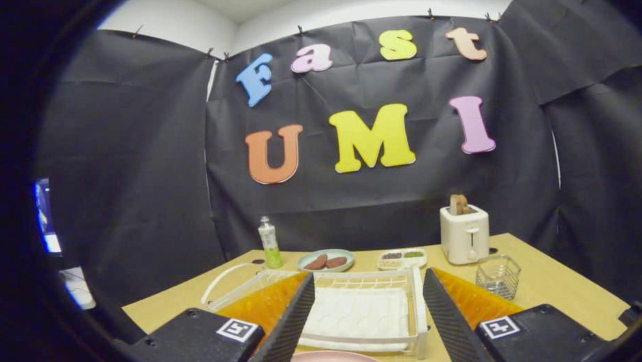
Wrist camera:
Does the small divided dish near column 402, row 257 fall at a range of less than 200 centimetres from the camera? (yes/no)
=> yes
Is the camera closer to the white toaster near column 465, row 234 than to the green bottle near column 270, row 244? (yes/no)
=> yes
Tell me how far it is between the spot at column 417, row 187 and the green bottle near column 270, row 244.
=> 62.9 centimetres
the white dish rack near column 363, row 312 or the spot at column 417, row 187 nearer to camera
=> the white dish rack near column 363, row 312
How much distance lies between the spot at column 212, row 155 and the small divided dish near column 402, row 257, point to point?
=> 110.8 centimetres
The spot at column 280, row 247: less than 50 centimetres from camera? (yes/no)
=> no
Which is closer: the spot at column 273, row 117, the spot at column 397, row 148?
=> the spot at column 397, row 148
